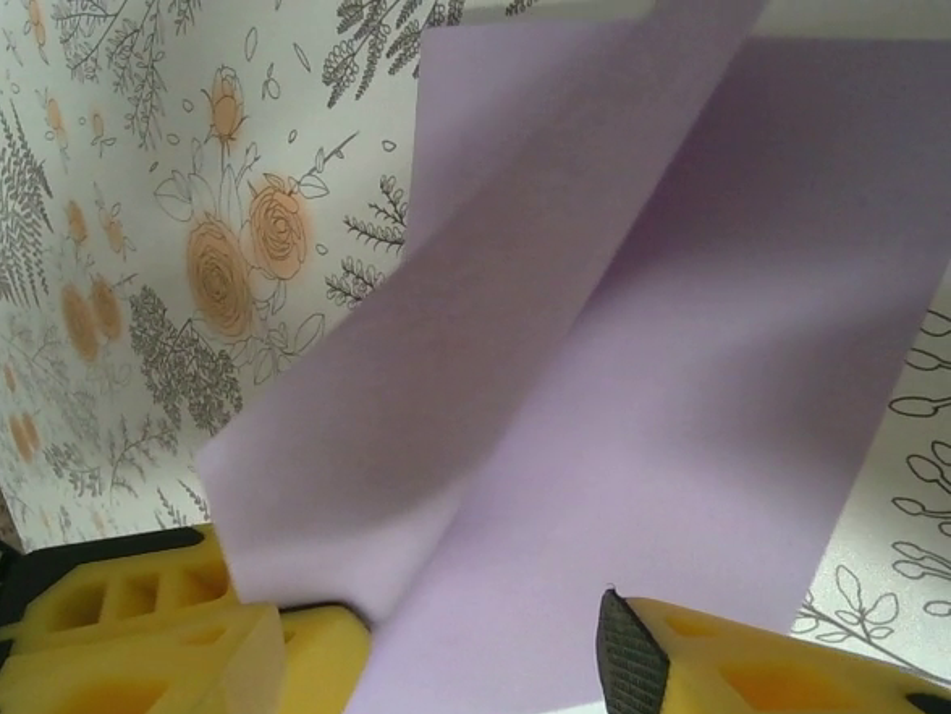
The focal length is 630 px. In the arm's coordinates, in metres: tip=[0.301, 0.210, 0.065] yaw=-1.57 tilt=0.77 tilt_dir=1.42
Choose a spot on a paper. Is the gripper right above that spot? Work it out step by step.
Paper: pixel (680, 460)
Spot straight below the gripper: (618, 499)
Gap right in the image ≈ 0.011 m
Gap up in the image ≈ 0.012 m
Image right, in the arm's axes = (cos(yaw), sin(yaw)) = (cos(-1.57), sin(-1.57)) = (0.001, -1.000)
Image up, in the arm's axes = (-sin(yaw), cos(yaw)) = (1.000, 0.001)
Move = gap right · image right + gap up · image up = 0.011 · (0.001, -1.000) + 0.012 · (1.000, 0.001) = (0.012, -0.011) m
Target = tip + move = (0.301, 0.210) + (0.012, -0.011) = (0.313, 0.199) m
Distance to move = √(0.012² + (-0.011)²) = 0.016 m
Lined up (within 0.02 m)? 0.016 < 0.02, so yes
